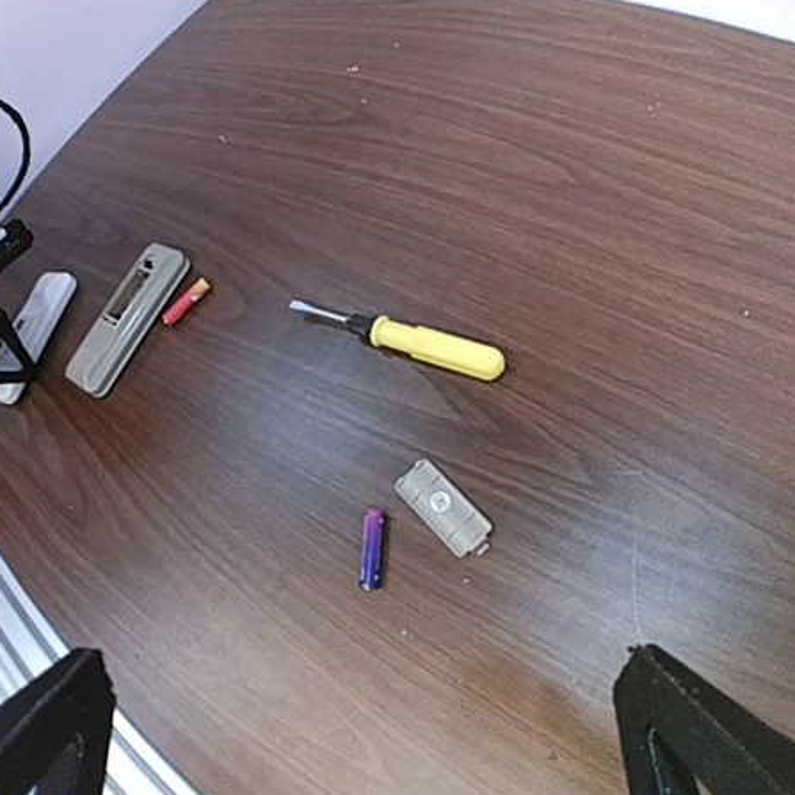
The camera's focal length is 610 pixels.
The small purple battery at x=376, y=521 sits 23 centimeters from the gripper's fingertips.
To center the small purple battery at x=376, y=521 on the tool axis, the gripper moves 1 centimeter to the right and 12 centimeters down.
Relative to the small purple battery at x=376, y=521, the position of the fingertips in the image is lower.
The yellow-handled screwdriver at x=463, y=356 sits 26 centimeters from the gripper's fingertips.
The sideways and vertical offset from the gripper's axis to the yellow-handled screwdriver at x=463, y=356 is 6 centimeters to the right and 4 centimeters down.
